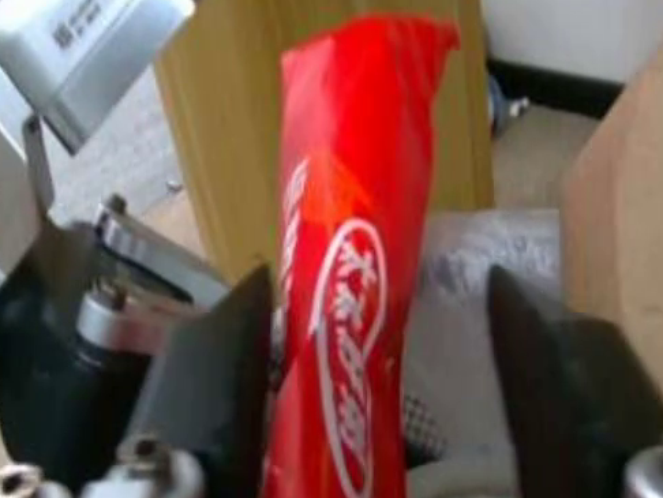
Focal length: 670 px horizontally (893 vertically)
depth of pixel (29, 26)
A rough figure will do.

14 centimeters

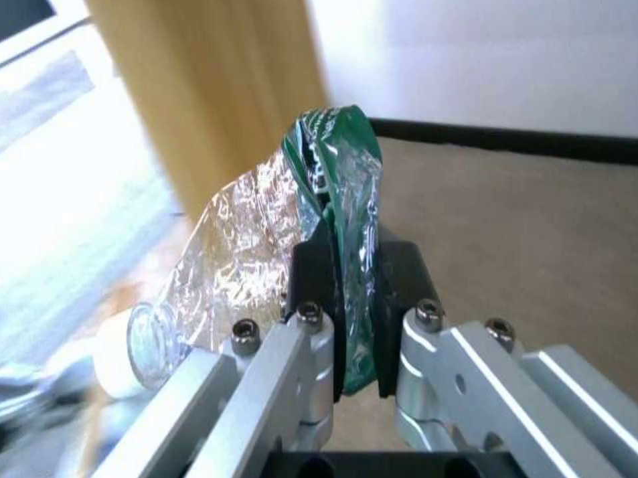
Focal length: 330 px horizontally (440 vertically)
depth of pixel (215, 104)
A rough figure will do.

54 centimeters

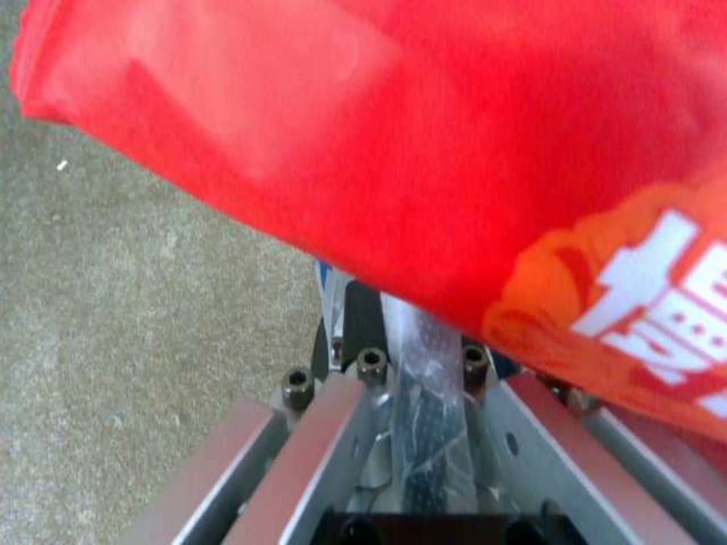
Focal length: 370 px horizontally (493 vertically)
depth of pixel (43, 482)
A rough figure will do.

35 centimeters

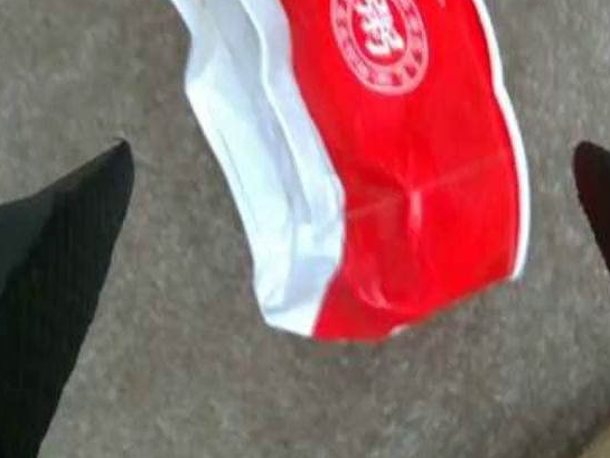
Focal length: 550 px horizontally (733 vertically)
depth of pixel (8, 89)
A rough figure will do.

27 centimeters

